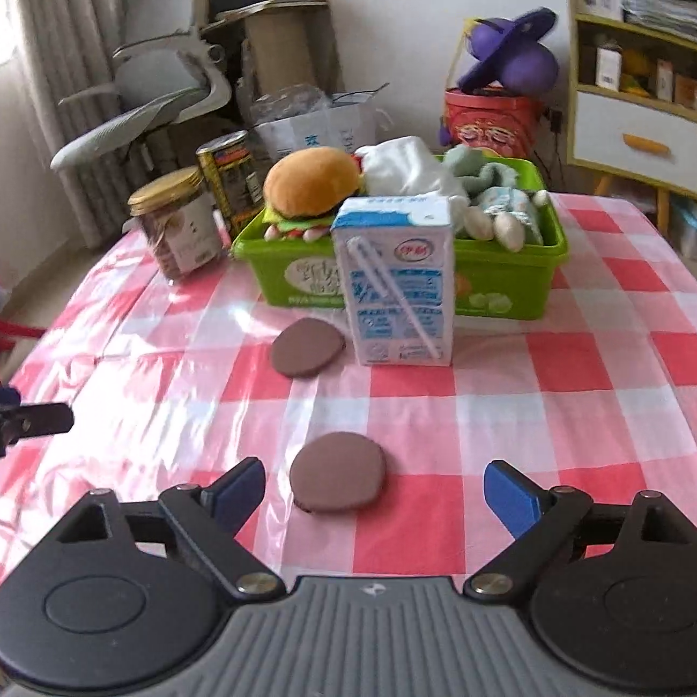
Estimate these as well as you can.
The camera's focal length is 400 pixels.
[request] Width across the milk carton seen at (398,279), please. Measure in mm. No need to be exact.
[reply] roughly 64 mm
[request] Do you think the pale green plush doll seen at (499,199) or the cookie jar seen at (178,225) is closer to the camera?
[reply] Closer: the pale green plush doll
[request] Which of the milk carton seen at (398,279) and the tall can seen at (229,175) is at the greater distance from the camera?
[reply] The farther one is the tall can.
[request] Please tell me the depth of the green bin seen at (510,279) as seen from the camera. Measure in mm. No need to be exact.
[reply] Approximately 261 mm.
[request] depth from camera for the plush burger seen at (312,180)
Measure in mm. No need to be exact.
[reply] Close to 243 mm.
